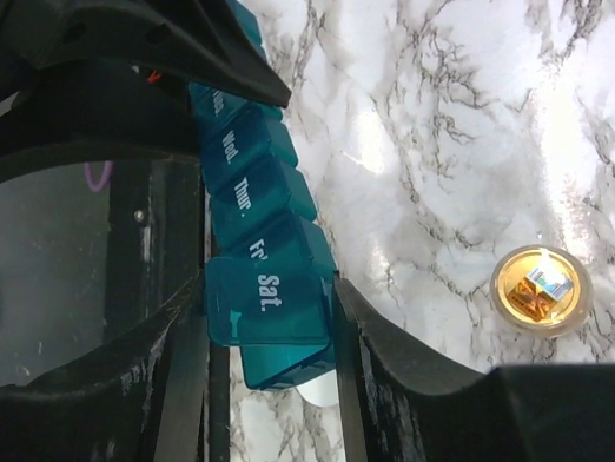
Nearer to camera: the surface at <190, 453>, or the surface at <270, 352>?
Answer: surface at <190, 453>
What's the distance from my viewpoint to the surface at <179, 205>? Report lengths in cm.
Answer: 45.9
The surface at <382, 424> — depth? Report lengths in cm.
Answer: 6.5
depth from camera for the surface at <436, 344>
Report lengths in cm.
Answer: 33.2
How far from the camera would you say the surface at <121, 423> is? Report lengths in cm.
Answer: 6.2
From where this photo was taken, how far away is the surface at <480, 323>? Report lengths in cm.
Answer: 32.1
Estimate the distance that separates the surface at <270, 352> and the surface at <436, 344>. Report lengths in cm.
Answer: 21.0
